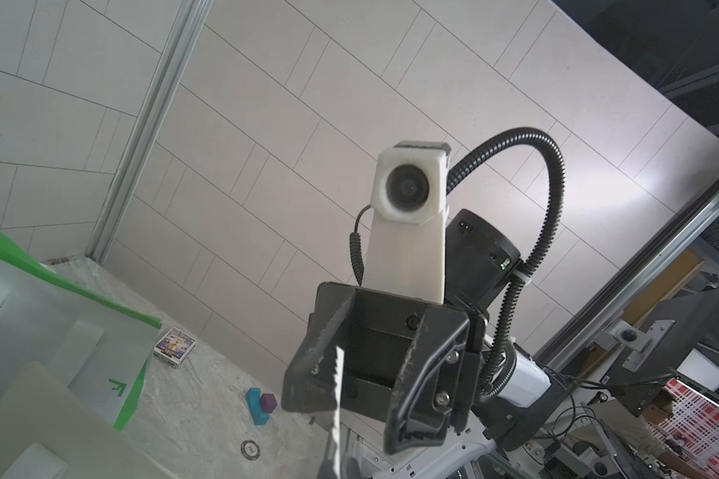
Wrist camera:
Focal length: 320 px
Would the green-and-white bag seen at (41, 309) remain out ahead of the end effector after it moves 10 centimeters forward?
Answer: yes
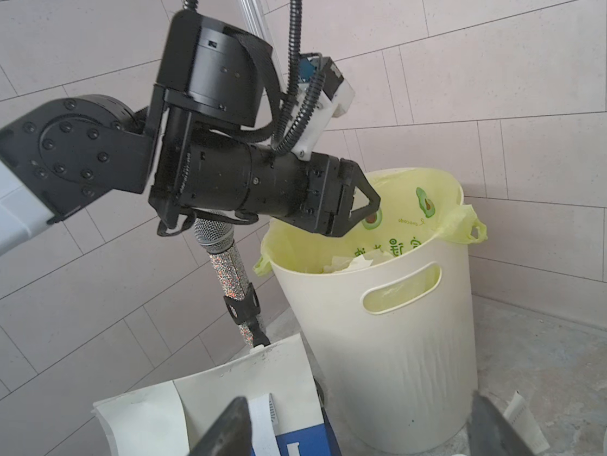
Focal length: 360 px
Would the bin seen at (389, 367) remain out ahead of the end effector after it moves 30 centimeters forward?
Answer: no
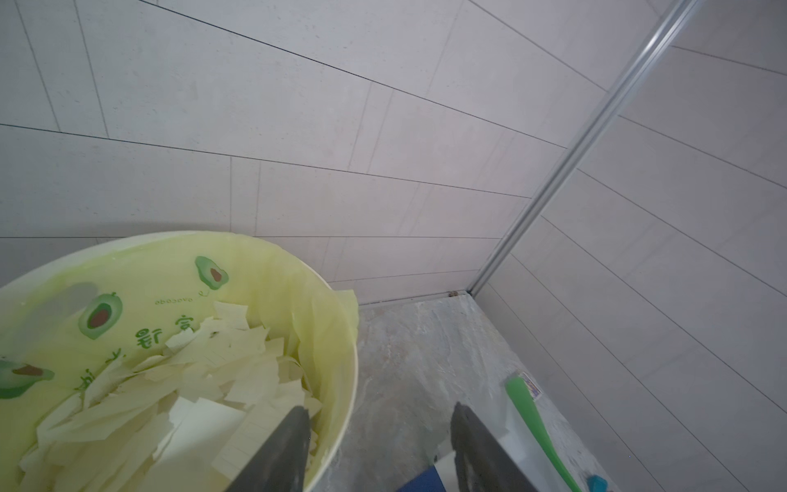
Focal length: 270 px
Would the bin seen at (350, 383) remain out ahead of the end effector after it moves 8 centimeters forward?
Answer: yes
